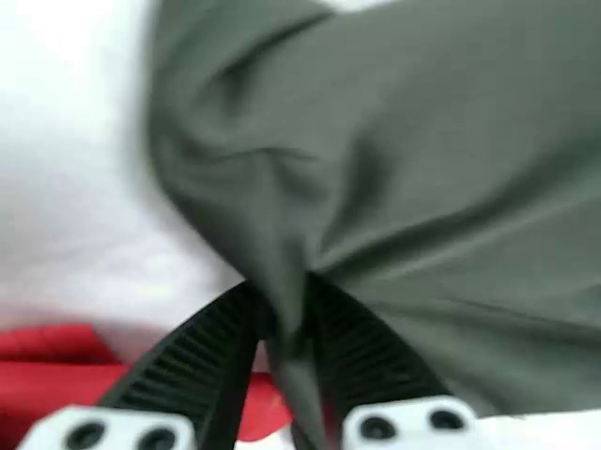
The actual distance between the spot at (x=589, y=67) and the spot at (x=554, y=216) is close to 4 centimetres.
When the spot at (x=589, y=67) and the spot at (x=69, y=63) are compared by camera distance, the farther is the spot at (x=589, y=67).
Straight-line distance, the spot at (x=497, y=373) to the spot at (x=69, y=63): 16 centimetres.
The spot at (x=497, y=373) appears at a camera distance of 15 centimetres.
